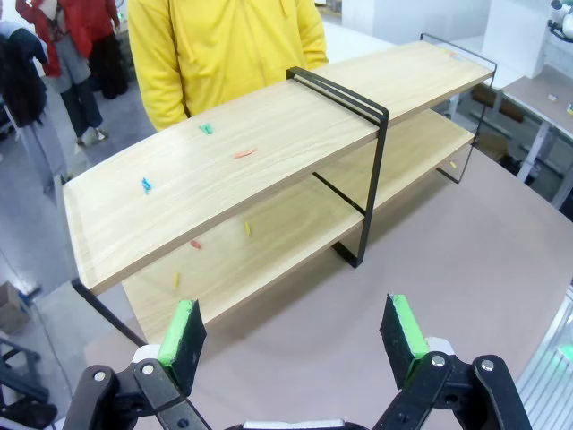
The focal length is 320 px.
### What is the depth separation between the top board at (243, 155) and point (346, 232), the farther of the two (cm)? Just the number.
15.0

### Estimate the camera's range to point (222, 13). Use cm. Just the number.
55.7

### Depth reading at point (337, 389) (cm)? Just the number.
50.7

